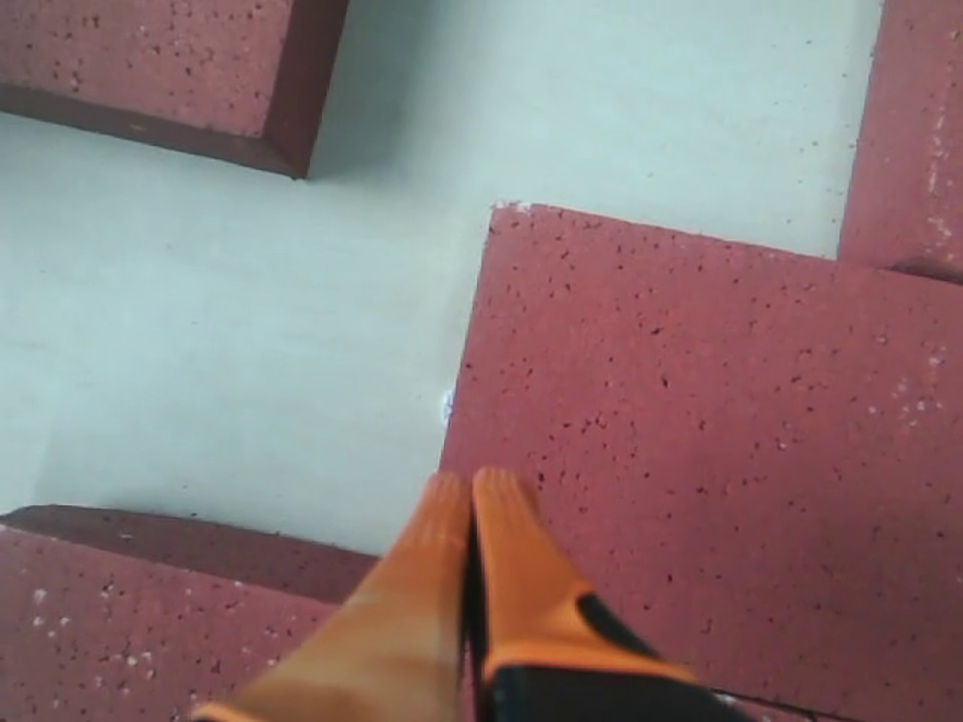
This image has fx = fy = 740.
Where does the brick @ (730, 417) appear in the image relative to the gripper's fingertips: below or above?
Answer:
above
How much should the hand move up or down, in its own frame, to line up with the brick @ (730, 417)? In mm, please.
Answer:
down by 21 mm
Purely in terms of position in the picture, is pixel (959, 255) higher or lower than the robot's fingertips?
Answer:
higher
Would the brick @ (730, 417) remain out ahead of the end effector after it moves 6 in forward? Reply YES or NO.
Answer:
NO
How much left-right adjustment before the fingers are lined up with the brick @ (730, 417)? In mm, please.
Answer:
right by 70 mm
